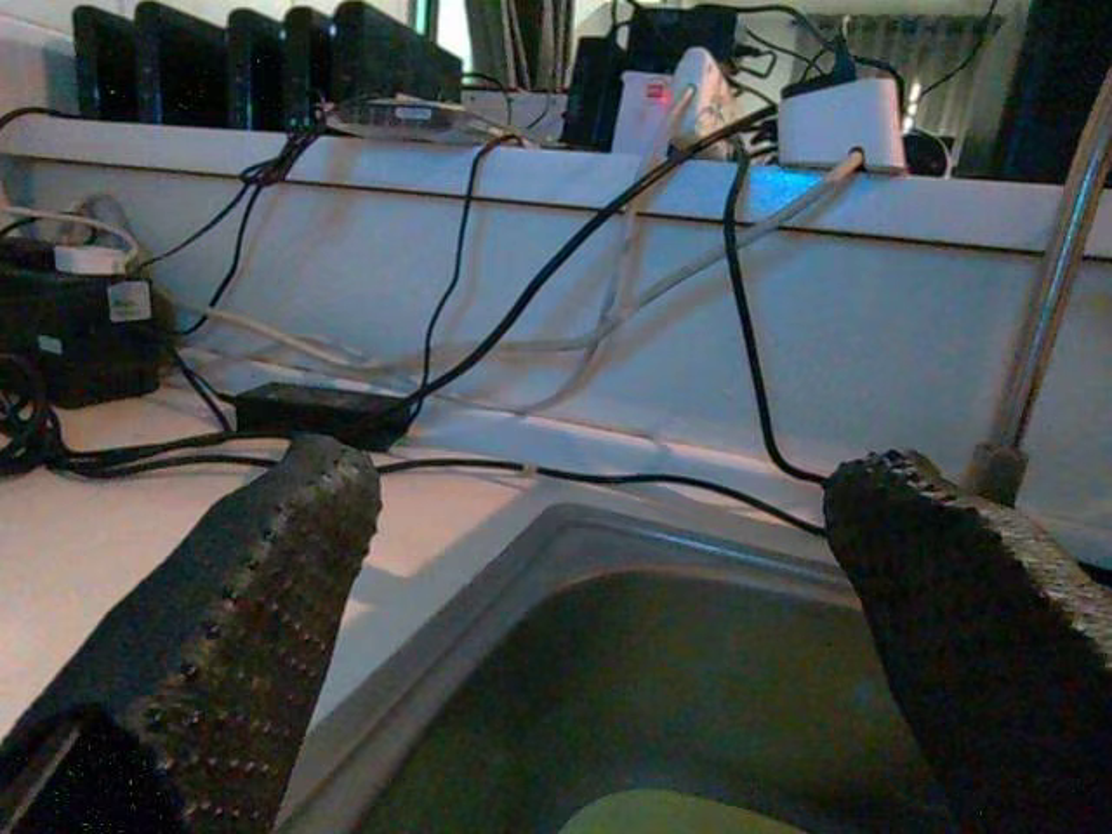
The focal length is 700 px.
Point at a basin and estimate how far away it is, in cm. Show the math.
Location: (622, 655)
Opposite edges: (617, 515), (617, 794)
Apparent size = 794 − 515 = 279 px
Physical size ≈ 17.2 cm
Depth = focal length × physical size ÷ apparent size = 700 × 17.2 ÷ 279 = 43.2 cm
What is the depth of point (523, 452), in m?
0.542
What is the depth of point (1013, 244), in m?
0.391
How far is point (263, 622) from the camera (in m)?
0.067
